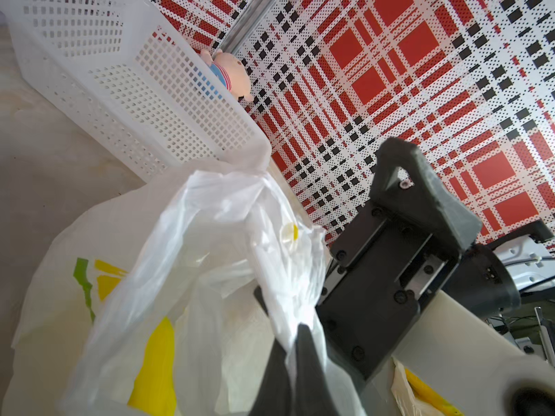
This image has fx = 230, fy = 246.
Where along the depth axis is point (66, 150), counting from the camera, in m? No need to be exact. Around 0.32 metres.
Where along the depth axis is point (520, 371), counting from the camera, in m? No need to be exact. Around 0.10 metres.
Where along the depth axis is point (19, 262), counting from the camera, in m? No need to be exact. Around 0.25 metres.
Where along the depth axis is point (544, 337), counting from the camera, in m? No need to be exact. Around 0.52 metres.
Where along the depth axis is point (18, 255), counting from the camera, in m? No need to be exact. Around 0.25 metres.
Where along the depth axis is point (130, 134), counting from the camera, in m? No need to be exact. Around 0.31 metres.
